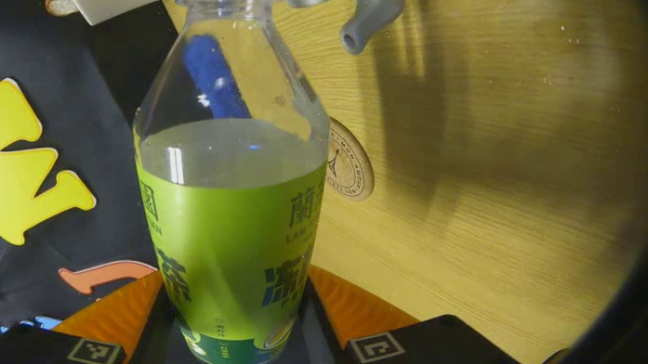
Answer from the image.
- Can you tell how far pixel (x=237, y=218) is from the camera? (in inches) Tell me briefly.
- It's 2.8 in away.
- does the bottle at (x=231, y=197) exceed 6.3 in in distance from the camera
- No.
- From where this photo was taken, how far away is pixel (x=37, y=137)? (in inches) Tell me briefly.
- Roughly 13.3 in.
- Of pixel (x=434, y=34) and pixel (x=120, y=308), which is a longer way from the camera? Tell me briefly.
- That would be pixel (x=434, y=34).
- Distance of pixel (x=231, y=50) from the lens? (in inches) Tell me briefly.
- The camera is 2.7 in from pixel (x=231, y=50).
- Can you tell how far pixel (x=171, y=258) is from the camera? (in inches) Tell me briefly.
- 3.1 in from the camera.
